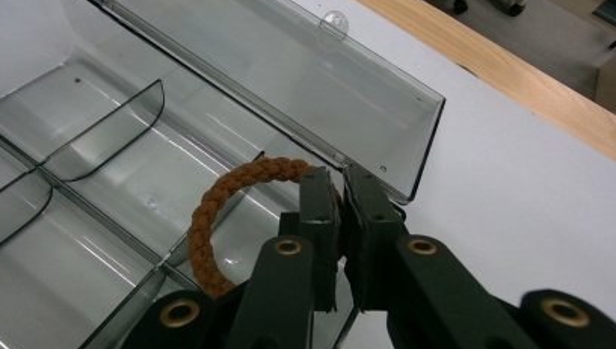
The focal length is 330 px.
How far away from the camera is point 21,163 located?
139 millimetres

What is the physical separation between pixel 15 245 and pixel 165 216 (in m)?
0.05

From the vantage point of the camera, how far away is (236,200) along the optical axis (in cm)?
15.2

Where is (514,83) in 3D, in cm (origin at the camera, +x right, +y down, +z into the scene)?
(18.5, -8.1, 29.2)

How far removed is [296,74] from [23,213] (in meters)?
0.15

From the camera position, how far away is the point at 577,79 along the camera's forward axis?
5.093ft

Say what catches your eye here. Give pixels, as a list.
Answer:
- brown braided cord ring (206, 210)
- clear smoke-grey plastic organiser box (101, 129)
- hinged clear lid (305, 76)

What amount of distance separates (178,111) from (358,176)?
0.11 metres

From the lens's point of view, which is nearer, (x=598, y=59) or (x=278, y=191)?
(x=278, y=191)

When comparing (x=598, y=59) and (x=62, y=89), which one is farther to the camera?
(x=598, y=59)

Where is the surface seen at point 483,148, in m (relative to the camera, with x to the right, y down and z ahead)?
(0.114, -0.017, 0.211)

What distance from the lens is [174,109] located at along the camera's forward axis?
163 millimetres

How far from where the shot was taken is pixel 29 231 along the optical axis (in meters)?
0.13

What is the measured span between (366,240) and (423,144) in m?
0.14

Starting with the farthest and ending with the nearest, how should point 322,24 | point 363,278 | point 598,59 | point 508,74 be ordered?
point 598,59, point 508,74, point 322,24, point 363,278

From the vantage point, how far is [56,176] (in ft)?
0.41

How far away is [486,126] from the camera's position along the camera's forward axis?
0.22 metres

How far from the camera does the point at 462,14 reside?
1.58 m
